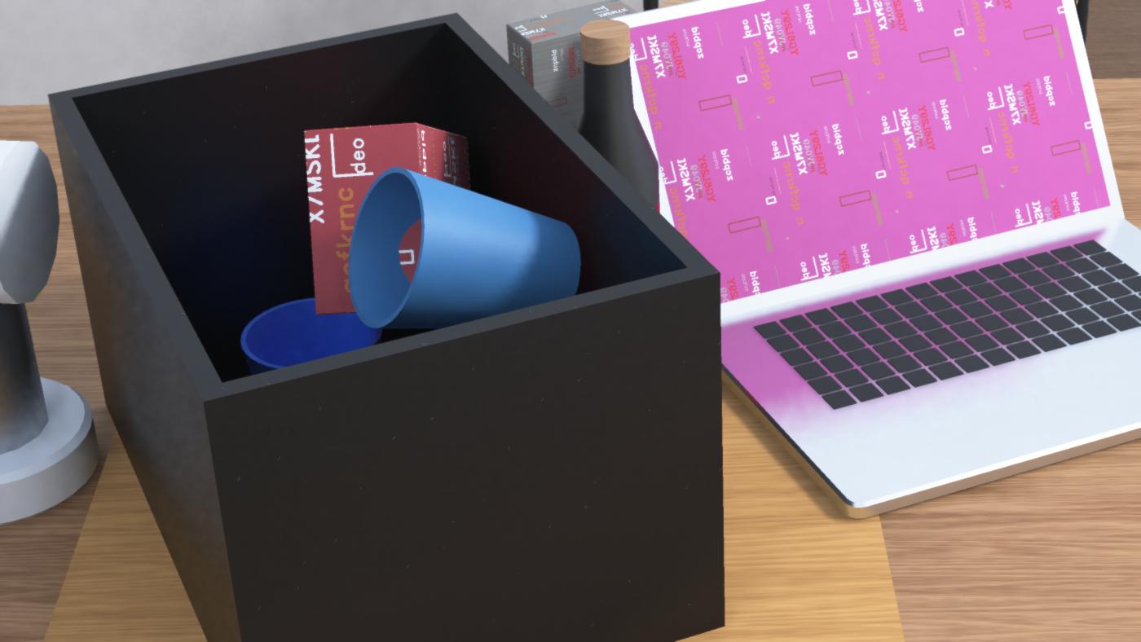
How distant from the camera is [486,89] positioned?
129.2cm

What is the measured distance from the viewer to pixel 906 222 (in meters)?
1.461

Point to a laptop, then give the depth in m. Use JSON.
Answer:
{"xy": [901, 232], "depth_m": 1.459}

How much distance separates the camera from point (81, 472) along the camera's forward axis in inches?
50.93

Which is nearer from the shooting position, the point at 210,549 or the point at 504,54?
the point at 210,549

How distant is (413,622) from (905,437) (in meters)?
0.362

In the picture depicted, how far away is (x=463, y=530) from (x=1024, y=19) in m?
0.657

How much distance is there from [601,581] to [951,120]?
1.709ft

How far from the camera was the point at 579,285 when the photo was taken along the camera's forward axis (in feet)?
3.986

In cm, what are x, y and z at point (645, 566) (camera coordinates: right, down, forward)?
(3.9, 12.8, 111.5)

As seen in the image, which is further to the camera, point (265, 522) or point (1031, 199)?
point (1031, 199)

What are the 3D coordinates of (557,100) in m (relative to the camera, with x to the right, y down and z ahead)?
(-0.009, -0.149, 1.440)

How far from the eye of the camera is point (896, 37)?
1.466 m

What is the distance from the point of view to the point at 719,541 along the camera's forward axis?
44.37 inches

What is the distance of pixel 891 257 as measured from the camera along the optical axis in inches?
57.32

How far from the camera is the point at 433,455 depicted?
102.9 cm

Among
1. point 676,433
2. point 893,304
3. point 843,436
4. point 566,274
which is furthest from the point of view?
point 893,304

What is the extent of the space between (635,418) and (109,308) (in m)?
0.345
